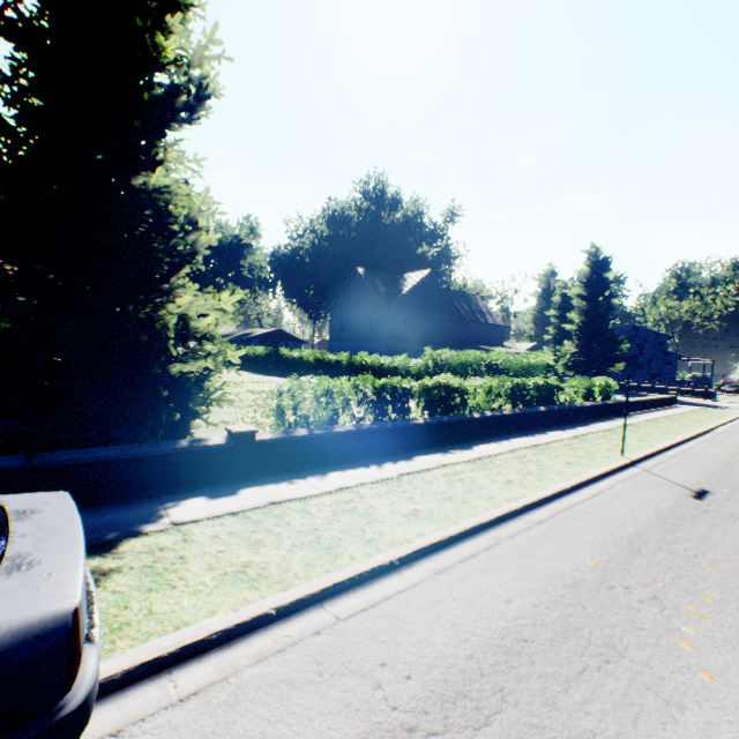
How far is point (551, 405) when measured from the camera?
14.3 metres

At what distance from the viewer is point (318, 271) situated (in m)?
49.7

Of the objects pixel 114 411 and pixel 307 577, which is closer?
pixel 307 577

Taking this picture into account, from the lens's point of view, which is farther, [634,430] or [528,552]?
[634,430]

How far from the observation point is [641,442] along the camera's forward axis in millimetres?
11891

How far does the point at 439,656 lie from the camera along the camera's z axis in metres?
3.07

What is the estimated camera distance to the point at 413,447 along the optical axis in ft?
30.9

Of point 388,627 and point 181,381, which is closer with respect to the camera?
point 388,627

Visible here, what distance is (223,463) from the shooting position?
6.43 meters

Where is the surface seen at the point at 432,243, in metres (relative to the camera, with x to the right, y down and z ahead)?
(9.67, -19.42, 56.75)

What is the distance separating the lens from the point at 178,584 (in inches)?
142

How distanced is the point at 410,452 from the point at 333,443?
2.22m

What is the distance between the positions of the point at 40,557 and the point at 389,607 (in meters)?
2.87

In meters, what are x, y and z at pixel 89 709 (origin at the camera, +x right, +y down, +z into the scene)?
(-1.47, 1.78, 1.94)

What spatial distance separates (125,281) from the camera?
6.27 metres

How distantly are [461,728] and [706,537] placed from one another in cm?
542

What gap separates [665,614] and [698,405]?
31.2 m

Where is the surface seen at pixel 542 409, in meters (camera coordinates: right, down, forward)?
(6.33, 1.46, 13.55)

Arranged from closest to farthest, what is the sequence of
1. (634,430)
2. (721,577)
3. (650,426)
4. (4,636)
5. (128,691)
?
(4,636) → (128,691) → (721,577) → (634,430) → (650,426)

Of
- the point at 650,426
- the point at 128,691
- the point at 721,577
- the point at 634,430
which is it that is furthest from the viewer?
the point at 650,426

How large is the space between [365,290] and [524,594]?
35565 millimetres

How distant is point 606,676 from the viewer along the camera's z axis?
2967 mm

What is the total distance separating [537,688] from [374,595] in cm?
158
